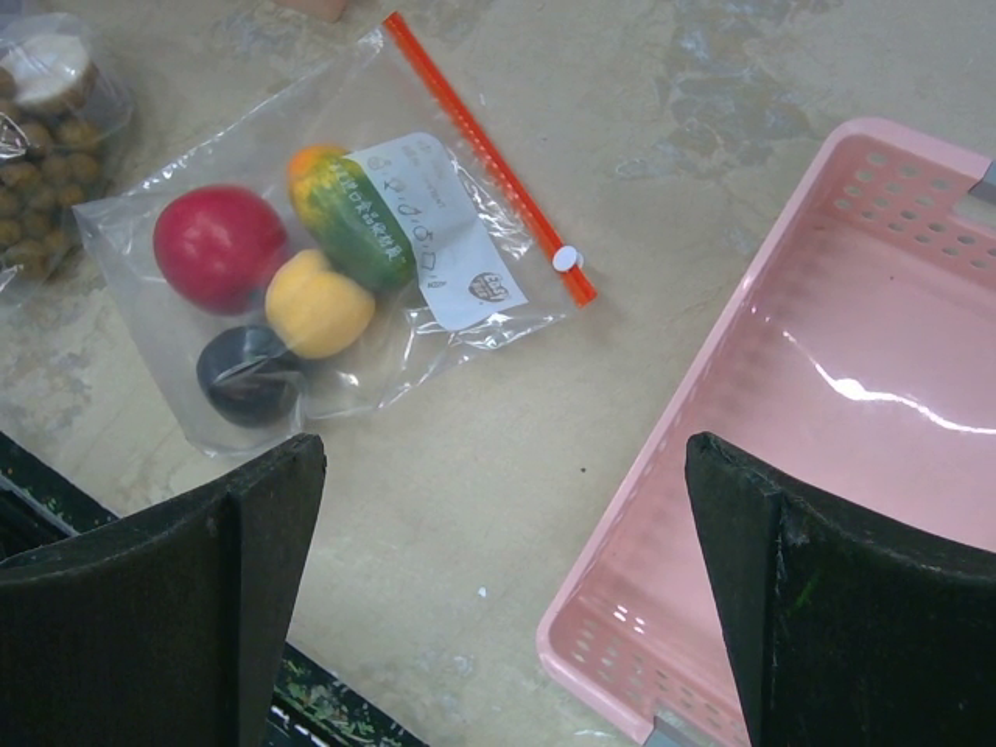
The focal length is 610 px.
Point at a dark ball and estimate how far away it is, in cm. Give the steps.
Position in the image: (251, 377)
Endpoints: (213, 339), (286, 412)
Span in pixels = sqrt((286 - 213)**2 + (412 - 339)**2) = 103 px
Actual span ~ 6.3 cm
Distance from the camera = focal length * actual span / span in pixels = 610 * 6.3 / 103 = 37.3 cm
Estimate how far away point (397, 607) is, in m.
0.38
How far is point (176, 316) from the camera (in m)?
0.44
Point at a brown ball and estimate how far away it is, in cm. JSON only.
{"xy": [56, 170], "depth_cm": 42.1}
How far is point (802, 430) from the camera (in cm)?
33.8
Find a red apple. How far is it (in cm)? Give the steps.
Position in the image: (220, 237)
Endpoints: (166, 209), (269, 279)
Span in pixels = sqrt((269 - 166)**2 + (279 - 209)**2) = 125 px
Actual span ~ 7.2 cm
Distance from the camera = focal length * actual span / span in pixels = 610 * 7.2 / 125 = 35.1 cm
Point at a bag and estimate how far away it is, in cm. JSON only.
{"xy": [347, 245], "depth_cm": 35.2}
